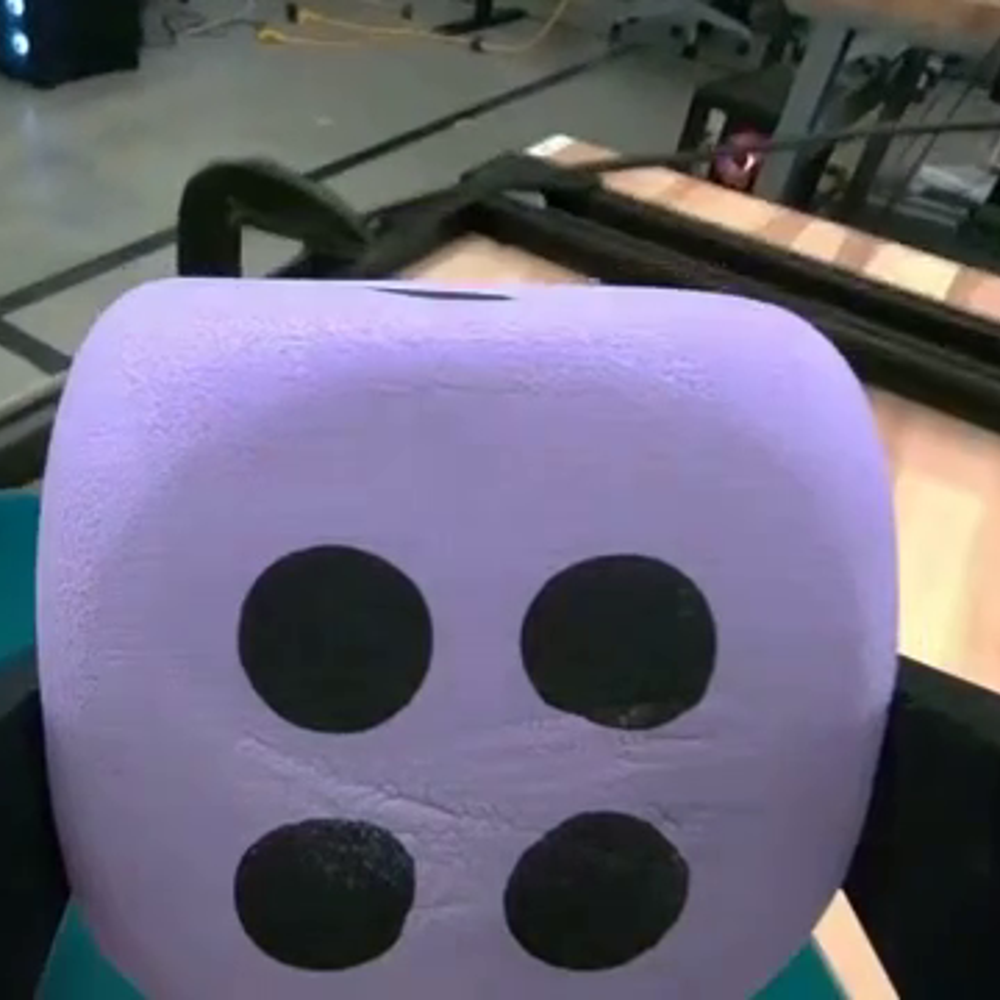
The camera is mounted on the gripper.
up or down in the picture so the gripper points at the lavender die at x=468, y=612 up
